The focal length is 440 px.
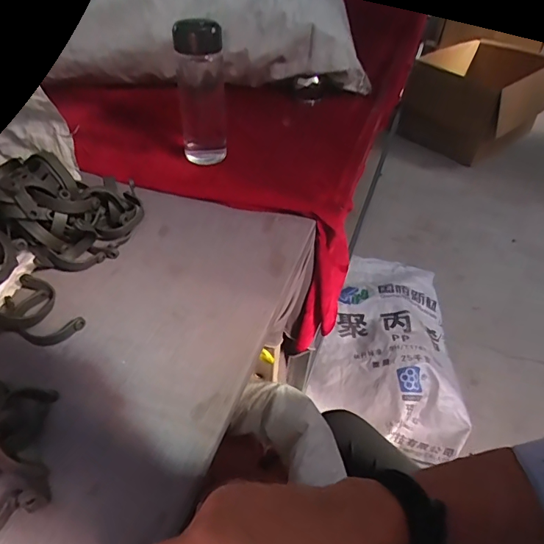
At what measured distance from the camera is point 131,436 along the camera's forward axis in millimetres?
397

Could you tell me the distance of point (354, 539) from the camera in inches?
10.14

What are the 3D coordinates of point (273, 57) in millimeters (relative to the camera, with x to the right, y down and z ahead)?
(4, -471, 962)

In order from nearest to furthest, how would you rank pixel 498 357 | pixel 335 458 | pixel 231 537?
pixel 231 537, pixel 335 458, pixel 498 357

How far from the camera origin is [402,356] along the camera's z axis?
3.871 ft

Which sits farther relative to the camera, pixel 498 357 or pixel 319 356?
pixel 498 357

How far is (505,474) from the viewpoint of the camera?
12.59 inches

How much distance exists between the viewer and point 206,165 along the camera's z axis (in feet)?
2.491

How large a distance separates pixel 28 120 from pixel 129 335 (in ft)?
1.057

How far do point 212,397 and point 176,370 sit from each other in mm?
51

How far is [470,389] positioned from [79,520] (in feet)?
3.945

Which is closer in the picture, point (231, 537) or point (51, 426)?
point (231, 537)

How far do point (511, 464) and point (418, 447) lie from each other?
87.3 centimetres

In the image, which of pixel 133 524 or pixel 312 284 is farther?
pixel 312 284

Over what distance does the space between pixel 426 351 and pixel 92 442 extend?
3.305 ft

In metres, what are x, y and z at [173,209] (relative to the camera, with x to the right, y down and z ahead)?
(-0.149, -0.095, 0.658)

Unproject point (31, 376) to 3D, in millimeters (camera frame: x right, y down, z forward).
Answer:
(-243, 106, 443)

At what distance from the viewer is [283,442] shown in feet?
1.653

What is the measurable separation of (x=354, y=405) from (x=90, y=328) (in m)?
0.856

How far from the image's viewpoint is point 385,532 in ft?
0.853

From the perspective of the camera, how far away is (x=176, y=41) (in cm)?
63.2

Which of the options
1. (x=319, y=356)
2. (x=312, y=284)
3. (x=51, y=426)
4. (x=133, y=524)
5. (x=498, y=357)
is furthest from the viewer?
(x=498, y=357)

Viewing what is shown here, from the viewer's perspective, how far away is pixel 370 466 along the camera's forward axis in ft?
1.910
